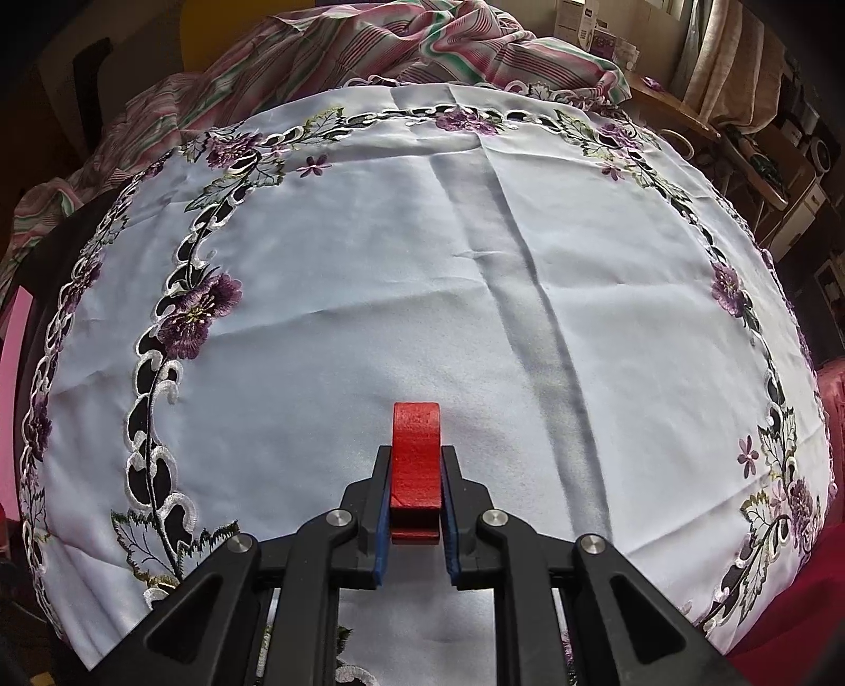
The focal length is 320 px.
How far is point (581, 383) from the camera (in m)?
0.142
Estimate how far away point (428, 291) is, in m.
0.163
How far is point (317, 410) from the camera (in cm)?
13.7
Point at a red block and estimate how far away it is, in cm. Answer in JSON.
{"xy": [415, 453], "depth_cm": 10.1}
